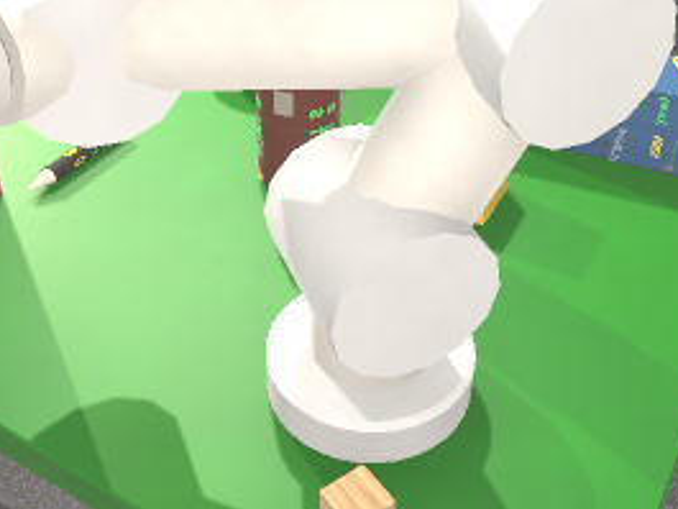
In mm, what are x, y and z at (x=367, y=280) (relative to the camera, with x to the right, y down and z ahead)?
(14, 12, 433)

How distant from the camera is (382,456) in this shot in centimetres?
51.5

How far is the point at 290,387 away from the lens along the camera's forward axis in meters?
0.519

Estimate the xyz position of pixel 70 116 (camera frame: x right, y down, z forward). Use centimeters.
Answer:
(-14.2, -7.3, 48.0)

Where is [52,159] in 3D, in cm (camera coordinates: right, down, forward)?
(-23.3, -7.7, 74.4)

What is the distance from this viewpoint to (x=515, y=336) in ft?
1.968

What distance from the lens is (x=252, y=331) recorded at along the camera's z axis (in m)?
0.601

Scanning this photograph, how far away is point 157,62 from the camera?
46.5 cm

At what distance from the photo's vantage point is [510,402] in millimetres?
557

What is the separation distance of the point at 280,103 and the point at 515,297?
0.218m

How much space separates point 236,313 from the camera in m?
0.613

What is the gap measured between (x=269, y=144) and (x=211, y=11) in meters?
0.239

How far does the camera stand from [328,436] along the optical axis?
1.676ft

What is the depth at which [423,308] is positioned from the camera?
0.462 metres

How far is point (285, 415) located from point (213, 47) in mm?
214

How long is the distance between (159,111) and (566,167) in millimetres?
384
